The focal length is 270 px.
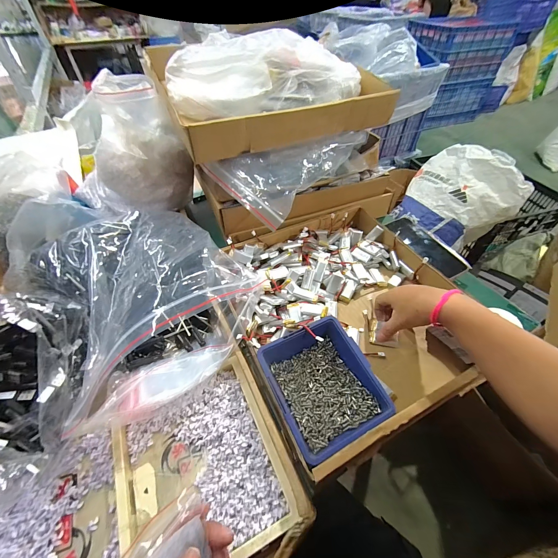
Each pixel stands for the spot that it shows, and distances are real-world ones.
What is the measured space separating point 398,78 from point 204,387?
1.496 meters

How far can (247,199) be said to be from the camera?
1.398ft

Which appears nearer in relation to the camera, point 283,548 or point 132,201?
point 283,548

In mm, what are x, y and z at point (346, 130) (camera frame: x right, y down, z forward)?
(128, -281, 507)

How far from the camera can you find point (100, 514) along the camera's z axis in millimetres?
284

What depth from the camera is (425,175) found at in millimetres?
1157

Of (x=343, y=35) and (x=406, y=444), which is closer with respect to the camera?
(x=406, y=444)

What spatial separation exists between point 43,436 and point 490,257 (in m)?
1.668

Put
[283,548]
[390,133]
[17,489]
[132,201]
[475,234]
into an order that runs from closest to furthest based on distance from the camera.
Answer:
1. [283,548]
2. [17,489]
3. [132,201]
4. [475,234]
5. [390,133]

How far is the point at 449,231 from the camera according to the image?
1.024 meters

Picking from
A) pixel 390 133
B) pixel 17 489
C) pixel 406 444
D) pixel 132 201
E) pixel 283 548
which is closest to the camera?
pixel 283 548

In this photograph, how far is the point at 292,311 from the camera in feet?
1.382

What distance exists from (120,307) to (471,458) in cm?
107.4

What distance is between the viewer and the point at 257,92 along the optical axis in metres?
0.426

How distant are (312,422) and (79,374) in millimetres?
287

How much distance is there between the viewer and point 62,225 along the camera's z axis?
0.526 m

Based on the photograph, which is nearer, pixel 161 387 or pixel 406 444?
pixel 161 387

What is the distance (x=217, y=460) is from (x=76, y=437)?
17.2cm

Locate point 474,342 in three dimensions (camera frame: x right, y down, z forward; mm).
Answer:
(216, 71, 296)

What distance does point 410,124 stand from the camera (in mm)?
1459

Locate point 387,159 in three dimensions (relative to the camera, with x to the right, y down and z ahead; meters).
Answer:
(0.616, -0.679, 1.524)

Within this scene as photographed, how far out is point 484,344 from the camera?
0.287m
